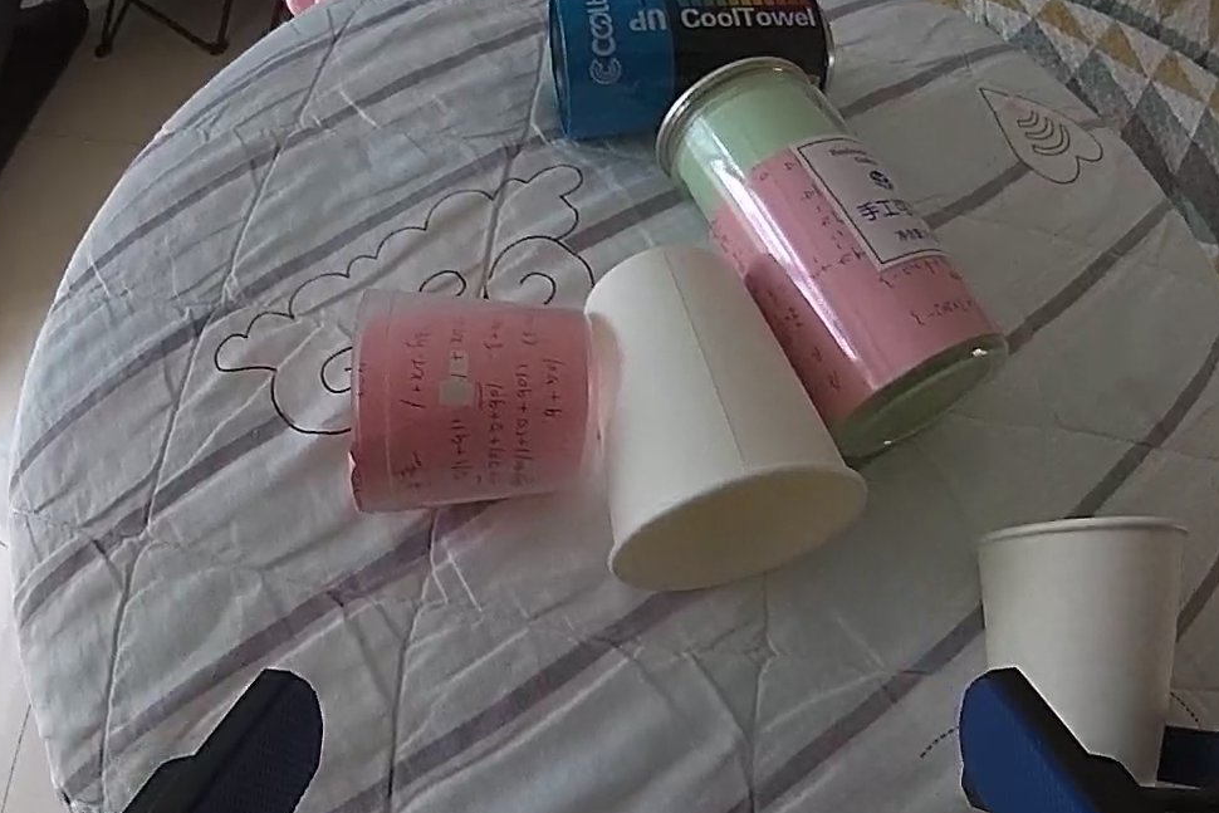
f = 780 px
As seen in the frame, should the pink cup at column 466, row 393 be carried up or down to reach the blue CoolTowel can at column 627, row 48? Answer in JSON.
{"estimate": "up"}
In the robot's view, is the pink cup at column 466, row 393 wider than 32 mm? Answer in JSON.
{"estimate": true}
